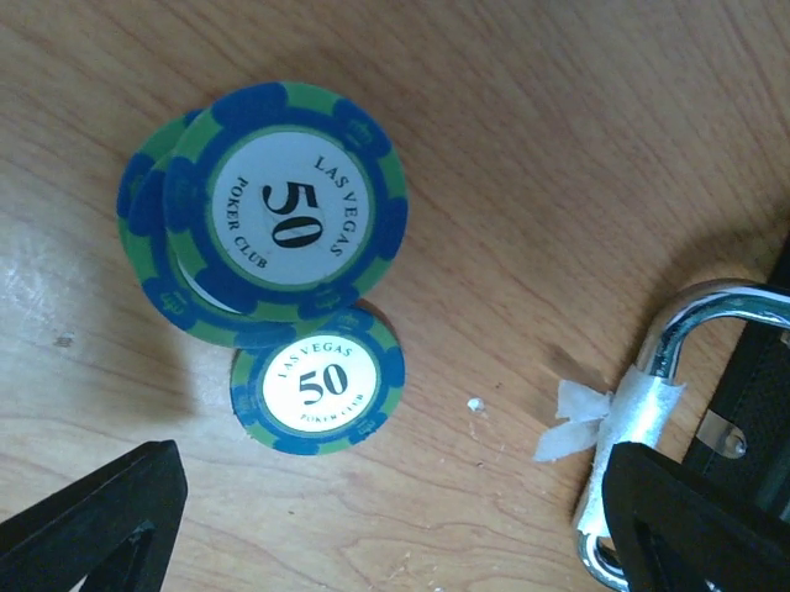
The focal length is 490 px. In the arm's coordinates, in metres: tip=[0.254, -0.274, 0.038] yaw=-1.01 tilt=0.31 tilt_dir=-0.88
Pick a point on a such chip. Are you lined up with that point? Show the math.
Such chip: at (311, 395)
Spot straight below the gripper: (364, 407)
Error right in the image ~ -0.013 m
Error up in the image ~ 0.006 m
Image right, in the arm's axes = (cos(yaw), sin(yaw)) = (cos(-1.01), sin(-1.01)) = (0.532, -0.847)
Image up, in the arm's axes = (-sin(yaw), cos(yaw)) = (0.847, 0.532)
Move = error right * image right + error up * image up = -0.013 * (0.532, -0.847) + 0.006 * (0.847, 0.532) = (-0.002, 0.014) m
New position = tip + move = (0.254, -0.274) + (-0.002, 0.014) = (0.252, -0.260) m
Distance to move = sqrt((-0.002)**2 + 0.014**2) = 0.014 m
Lined up (within 0.02 m)? 0.014 < 0.02, so yes
